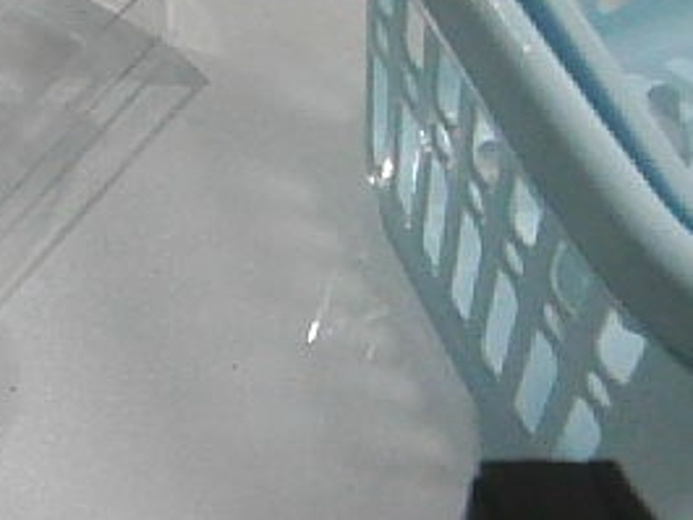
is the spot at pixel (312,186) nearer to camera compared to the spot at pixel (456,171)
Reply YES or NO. NO
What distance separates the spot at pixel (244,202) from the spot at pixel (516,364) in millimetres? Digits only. 122
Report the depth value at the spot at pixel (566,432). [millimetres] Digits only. 338
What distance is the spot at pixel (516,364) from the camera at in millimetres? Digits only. 352
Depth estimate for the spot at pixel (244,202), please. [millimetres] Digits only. 431
